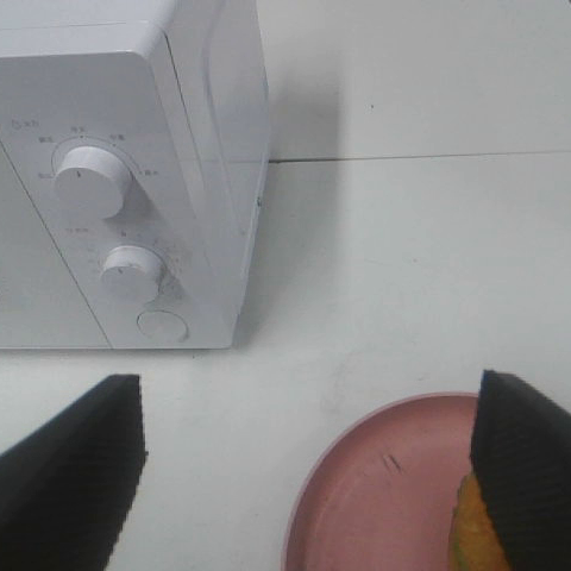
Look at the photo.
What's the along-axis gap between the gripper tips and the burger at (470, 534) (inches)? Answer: Still 4.6 in.
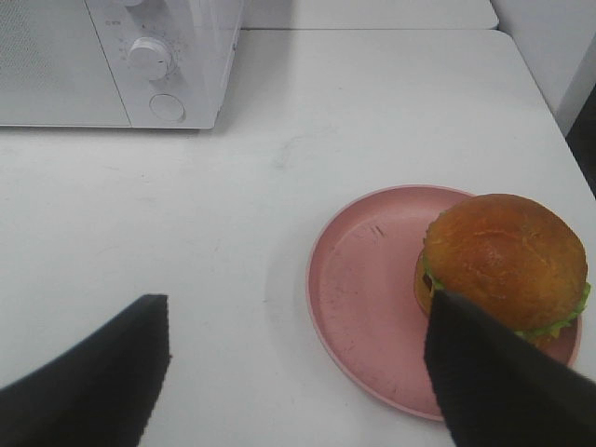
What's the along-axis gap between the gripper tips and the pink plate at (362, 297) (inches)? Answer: Still 9.2 in.
